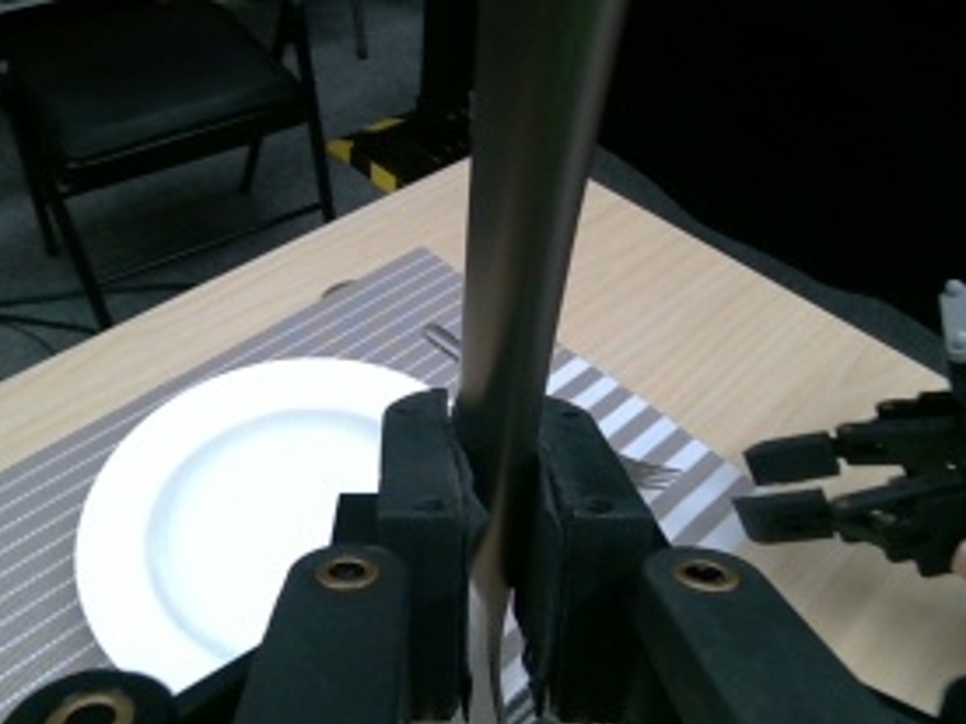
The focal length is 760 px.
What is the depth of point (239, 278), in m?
0.538
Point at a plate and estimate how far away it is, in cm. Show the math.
Pixel: (239, 487)
Opposite edges: (107, 648), (330, 357)
Size in pixels = √((330 − 107)² + (648 − 357)²) = 367 px
Actual size ≈ 19.3 cm
Distance = focal length × actual size / size in pixels = 760 × 19.3 / 367 = 40.0 cm
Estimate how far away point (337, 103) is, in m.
1.920
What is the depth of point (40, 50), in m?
1.171
